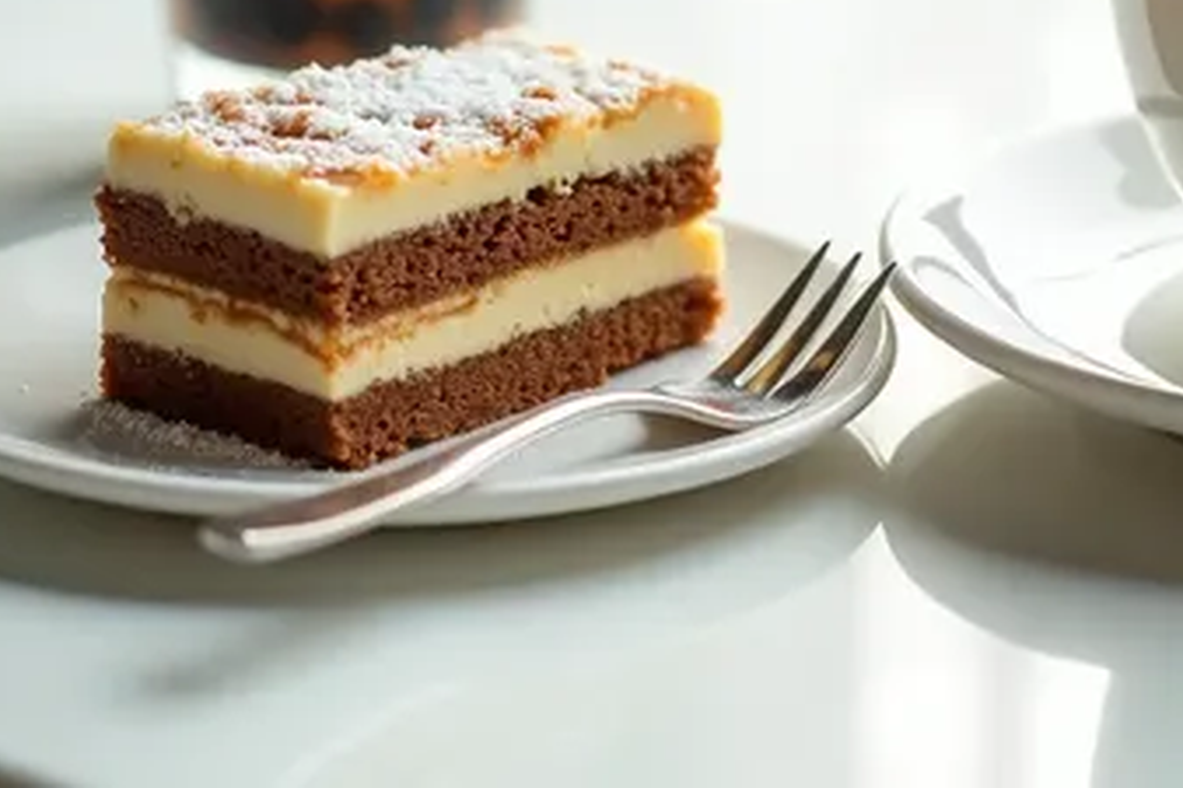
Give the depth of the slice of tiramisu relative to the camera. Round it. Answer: 75 cm
